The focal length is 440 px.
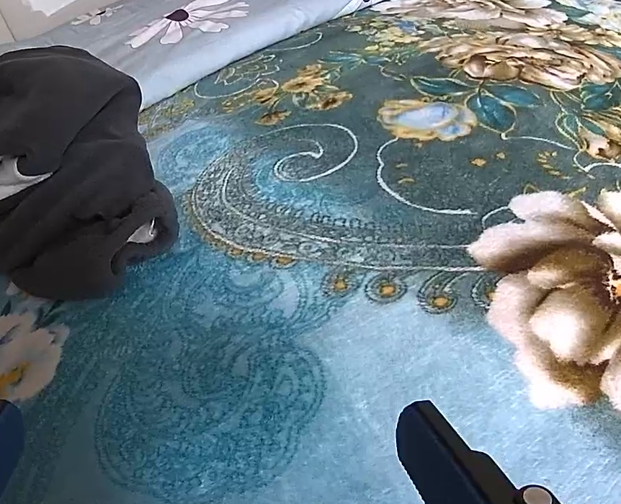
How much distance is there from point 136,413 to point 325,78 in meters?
0.359

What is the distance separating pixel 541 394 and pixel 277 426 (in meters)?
0.117

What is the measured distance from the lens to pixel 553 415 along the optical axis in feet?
0.514

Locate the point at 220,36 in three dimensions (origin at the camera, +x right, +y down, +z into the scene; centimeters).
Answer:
(-9.9, -27.0, 49.6)

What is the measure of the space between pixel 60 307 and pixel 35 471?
0.121 metres

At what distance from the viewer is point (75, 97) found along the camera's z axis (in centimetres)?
28.5

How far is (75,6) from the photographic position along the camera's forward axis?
1256 mm

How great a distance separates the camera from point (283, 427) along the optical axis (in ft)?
0.589

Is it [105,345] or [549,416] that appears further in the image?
[105,345]

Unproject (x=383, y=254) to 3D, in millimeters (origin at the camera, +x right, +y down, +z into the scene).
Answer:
(41, 1, 243)

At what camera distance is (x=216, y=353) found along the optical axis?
214 millimetres

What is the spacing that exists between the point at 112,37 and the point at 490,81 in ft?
1.957

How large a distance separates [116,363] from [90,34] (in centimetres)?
82.0

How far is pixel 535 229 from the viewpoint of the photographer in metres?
0.233

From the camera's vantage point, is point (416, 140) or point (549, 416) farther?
point (416, 140)

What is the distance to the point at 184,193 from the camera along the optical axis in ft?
1.072

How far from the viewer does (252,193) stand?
1.002 feet

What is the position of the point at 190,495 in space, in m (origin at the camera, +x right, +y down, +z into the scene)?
(-0.046, 0.103, 0.162)

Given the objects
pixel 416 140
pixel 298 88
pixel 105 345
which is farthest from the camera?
pixel 298 88

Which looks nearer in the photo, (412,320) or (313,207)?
(412,320)

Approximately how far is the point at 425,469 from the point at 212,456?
0.368 ft

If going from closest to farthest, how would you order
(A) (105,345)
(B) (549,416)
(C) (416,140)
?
(B) (549,416) → (A) (105,345) → (C) (416,140)

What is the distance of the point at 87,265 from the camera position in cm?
24.5
